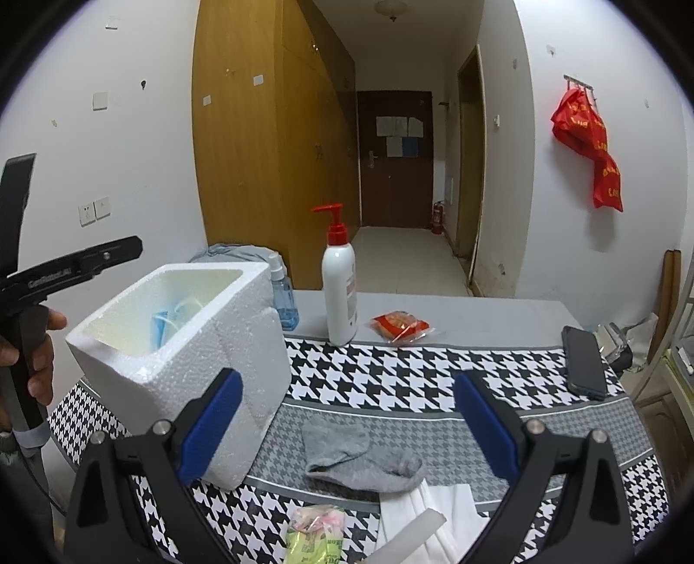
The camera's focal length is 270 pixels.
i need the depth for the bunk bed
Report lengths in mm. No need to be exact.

Not in view.

Let me know the depth of the little blue spray bottle. Report lengths in mm. No need to be exact.

415

Please report the distance between the lens and the spot at pixel (424,283). Report lengths in mm. No need to be exact.

2219

Estimate depth: the houndstooth tablecloth @ (390,373). Report lengths in mm. No need to be exact.

336

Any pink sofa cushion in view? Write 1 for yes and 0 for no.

0

Camera-to-red snack packet range? Report lengths in mm. No need to be exact.

387

